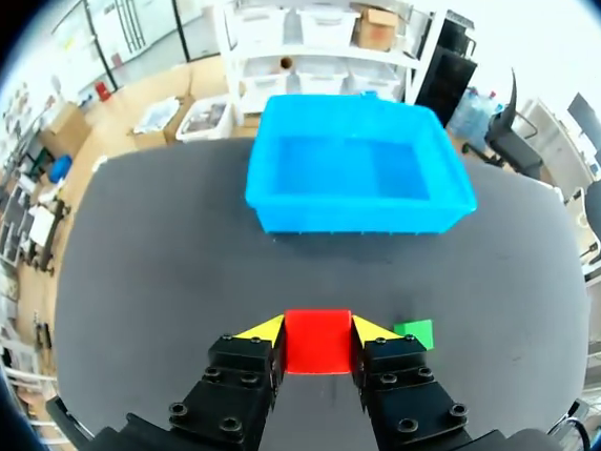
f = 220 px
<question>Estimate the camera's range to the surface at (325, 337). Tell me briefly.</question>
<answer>The surface at (325, 337) sits about 4.2 inches away.</answer>
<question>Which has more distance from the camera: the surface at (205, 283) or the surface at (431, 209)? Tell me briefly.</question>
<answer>The surface at (205, 283), by depth.</answer>
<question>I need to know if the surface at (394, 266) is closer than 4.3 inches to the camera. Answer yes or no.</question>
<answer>no</answer>
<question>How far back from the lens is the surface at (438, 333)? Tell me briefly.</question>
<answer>Somewhere near 7.4 inches.</answer>
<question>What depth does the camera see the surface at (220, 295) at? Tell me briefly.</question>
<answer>The depth is 8.4 inches.</answer>
